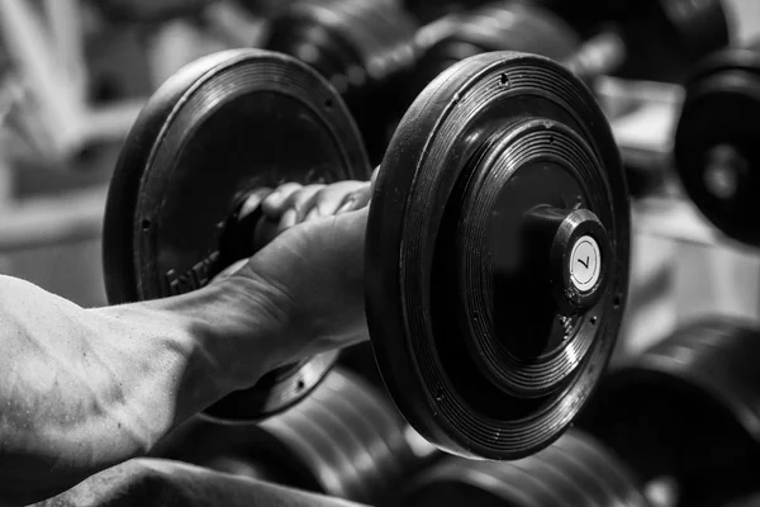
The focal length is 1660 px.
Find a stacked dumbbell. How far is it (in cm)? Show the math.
Pixel: (722, 141)
Edges: (720, 52), (727, 235)
Span in pixels = sqrt((727 - 720)**2 + (235 - 52)**2) = 183 px
Physical span ~ 15.1 cm
Depth = focal length * physical span / span in pixels = 1660 * 15.1 / 183 = 137.0 cm
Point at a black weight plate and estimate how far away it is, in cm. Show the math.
Pixel: (445, 288)
Edges: (475, 455), (506, 52)
Span in pixels = sqrt((506 - 475)**2 + (455 - 52)**2) = 404 px
Physical span ~ 20.1 cm
Depth = focal length * physical span / span in pixels = 1660 * 20.1 / 404 = 82.6 cm
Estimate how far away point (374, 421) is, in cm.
132.5
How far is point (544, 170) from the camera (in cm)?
85.4
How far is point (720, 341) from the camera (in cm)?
137.3
